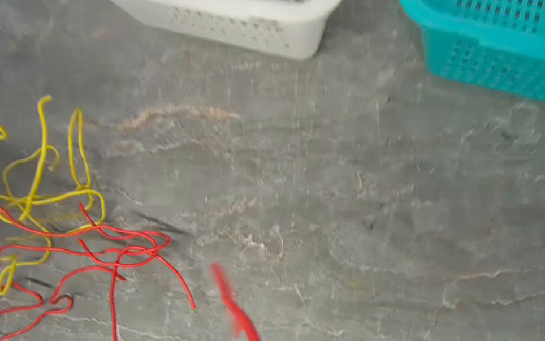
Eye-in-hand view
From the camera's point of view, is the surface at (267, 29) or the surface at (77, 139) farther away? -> surface at (77, 139)
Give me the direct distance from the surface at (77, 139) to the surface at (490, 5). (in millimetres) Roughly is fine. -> 422
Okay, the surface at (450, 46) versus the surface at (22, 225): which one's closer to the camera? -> surface at (450, 46)
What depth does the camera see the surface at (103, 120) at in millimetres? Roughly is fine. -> 412
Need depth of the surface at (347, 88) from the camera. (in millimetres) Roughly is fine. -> 369
